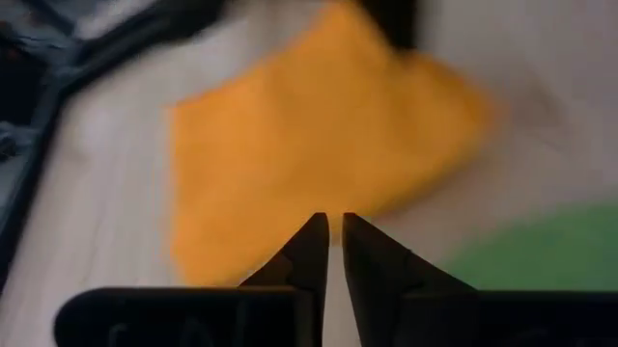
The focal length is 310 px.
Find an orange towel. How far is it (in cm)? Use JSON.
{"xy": [331, 133], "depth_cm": 20.1}
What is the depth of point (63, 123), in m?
0.400
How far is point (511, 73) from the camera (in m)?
0.169
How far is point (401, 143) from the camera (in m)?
0.178
